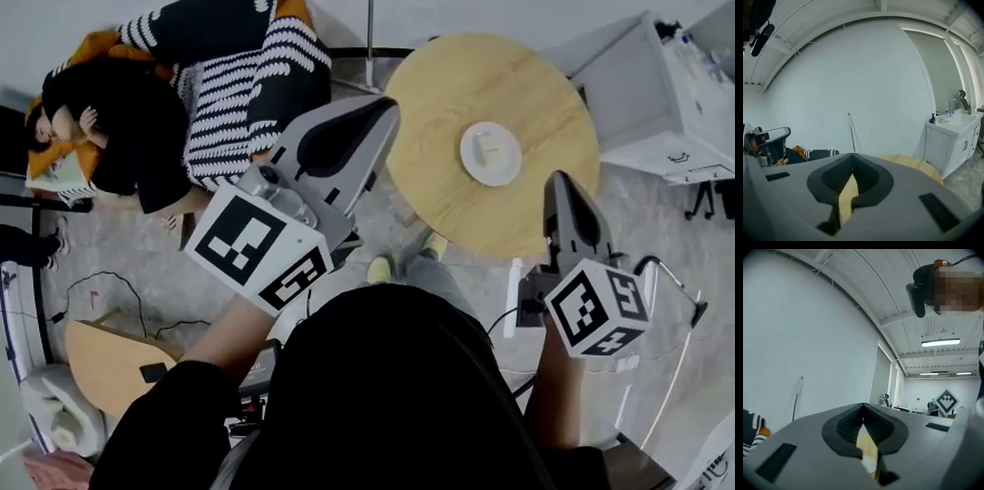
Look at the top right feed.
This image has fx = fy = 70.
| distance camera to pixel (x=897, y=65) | 76.2 cm |
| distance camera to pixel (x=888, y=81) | 80.6 cm |
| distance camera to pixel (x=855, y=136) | 92.6 cm |
